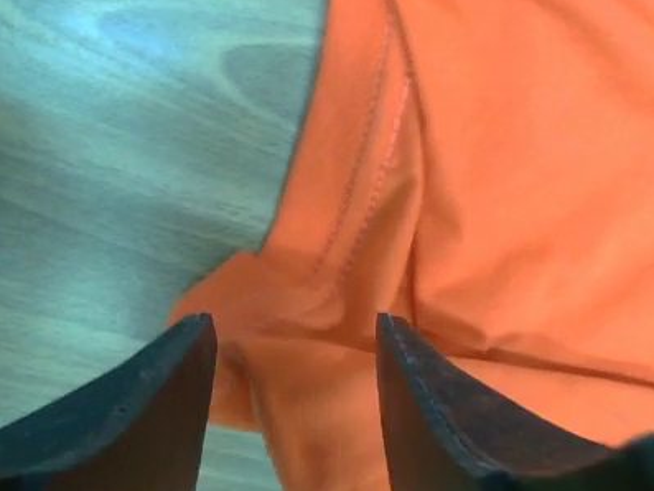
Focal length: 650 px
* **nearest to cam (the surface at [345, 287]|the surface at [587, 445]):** the surface at [587, 445]
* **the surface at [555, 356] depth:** 8 inches
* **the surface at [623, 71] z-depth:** 8 inches
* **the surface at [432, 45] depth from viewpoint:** 8 inches
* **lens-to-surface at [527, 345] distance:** 8 inches
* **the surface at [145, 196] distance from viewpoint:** 8 inches
